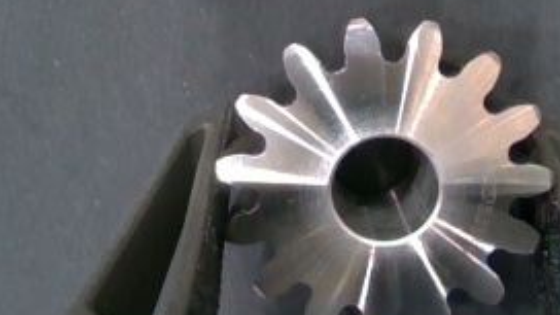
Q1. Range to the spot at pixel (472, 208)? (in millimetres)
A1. Approximately 102 mm.

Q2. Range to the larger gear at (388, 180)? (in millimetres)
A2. Approximately 115 mm.

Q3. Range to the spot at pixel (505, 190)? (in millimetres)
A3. Approximately 102 mm.

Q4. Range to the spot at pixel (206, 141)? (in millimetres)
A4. Approximately 110 mm.

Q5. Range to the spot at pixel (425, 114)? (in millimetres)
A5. Approximately 104 mm.

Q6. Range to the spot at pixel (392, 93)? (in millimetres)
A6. Approximately 104 mm.

